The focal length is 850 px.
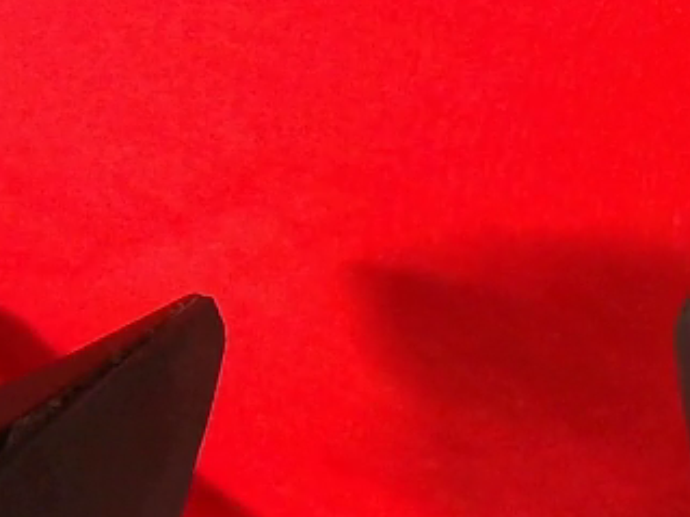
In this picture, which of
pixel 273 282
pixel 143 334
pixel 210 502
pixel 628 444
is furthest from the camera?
pixel 210 502

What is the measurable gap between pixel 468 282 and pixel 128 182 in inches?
3.50

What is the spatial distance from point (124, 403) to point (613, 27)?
0.341ft

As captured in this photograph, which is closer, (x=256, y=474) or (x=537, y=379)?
(x=537, y=379)

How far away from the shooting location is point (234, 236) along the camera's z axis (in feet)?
0.676

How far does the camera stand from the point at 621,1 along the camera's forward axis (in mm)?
147

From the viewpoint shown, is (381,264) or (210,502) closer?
(381,264)

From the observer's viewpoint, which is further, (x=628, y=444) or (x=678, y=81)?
(x=628, y=444)

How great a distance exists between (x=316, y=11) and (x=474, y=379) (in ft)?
0.283

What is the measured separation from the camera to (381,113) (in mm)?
177

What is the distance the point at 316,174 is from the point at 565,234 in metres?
0.057

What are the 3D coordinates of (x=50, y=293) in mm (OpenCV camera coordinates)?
(-77, 9, 241)

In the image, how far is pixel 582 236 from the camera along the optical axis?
6.52 inches

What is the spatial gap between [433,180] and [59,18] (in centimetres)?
9.9

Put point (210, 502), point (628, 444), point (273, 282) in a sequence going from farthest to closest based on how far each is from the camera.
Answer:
point (210, 502), point (273, 282), point (628, 444)

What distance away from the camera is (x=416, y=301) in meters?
0.189

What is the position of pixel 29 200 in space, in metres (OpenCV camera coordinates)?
(-0.080, -0.015, 0.233)

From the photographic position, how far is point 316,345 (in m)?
0.206

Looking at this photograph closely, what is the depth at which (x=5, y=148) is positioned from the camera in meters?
0.231

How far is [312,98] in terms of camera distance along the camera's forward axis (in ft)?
0.604

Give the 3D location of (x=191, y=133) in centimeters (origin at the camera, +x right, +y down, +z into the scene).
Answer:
(-3.5, -2.9, 20.2)

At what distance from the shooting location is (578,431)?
181mm

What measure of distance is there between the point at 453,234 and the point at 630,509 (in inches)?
2.85
